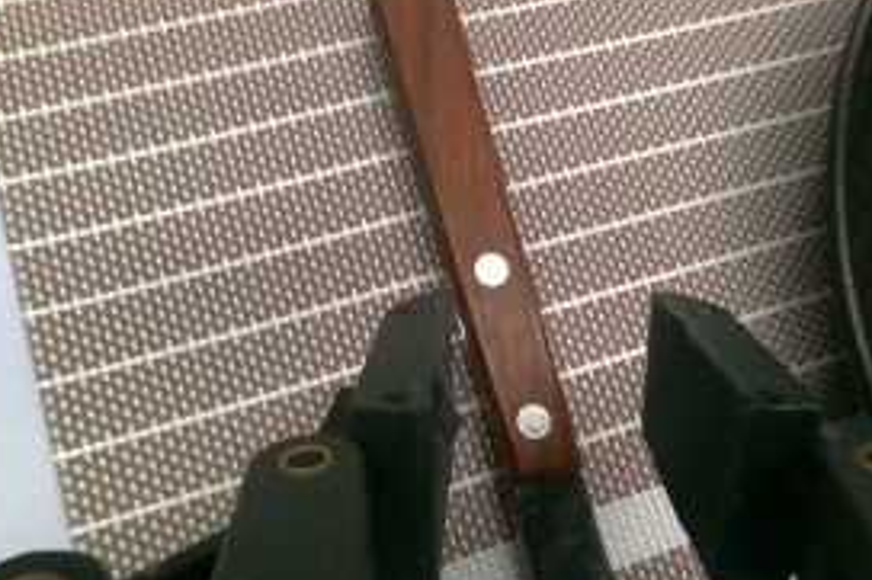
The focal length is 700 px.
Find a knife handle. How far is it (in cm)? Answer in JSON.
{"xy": [411, 4], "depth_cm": 13.0}
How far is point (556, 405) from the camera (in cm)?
11.8
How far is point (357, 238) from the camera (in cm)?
13.0
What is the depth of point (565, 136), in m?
0.140
